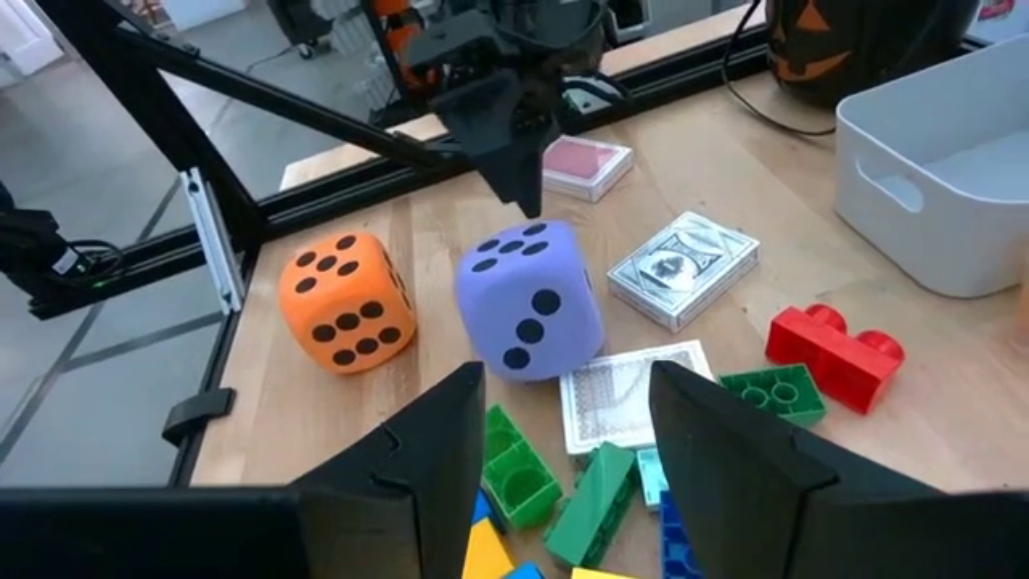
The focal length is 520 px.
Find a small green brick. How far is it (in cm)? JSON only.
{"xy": [523, 488], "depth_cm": 27.5}
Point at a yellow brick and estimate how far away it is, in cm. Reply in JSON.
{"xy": [487, 554], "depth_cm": 25.7}
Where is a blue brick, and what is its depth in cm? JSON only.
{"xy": [677, 554], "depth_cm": 24.3}
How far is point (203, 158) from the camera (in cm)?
52.0
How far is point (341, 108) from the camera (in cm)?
294.3
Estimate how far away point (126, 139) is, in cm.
367.2
